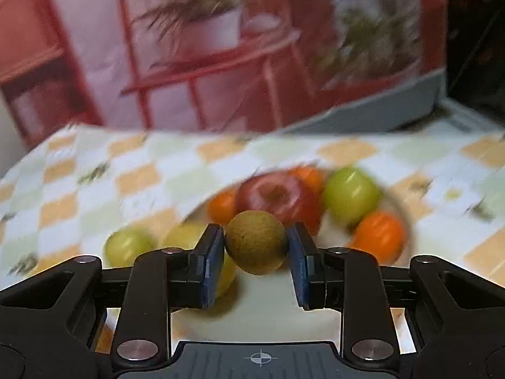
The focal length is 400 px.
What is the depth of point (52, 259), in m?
0.373
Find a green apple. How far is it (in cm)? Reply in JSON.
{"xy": [351, 194], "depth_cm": 30.7}
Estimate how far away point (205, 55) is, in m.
0.942
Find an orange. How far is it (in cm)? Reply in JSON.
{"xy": [376, 235], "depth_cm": 27.5}
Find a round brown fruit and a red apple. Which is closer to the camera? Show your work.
Round brown fruit: pixel (256, 242), depth ≈ 13.0 cm
Red apple: pixel (277, 196), depth ≈ 29.6 cm
Depths: 13.0 < 29.6
Answer: round brown fruit
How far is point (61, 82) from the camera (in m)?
0.842
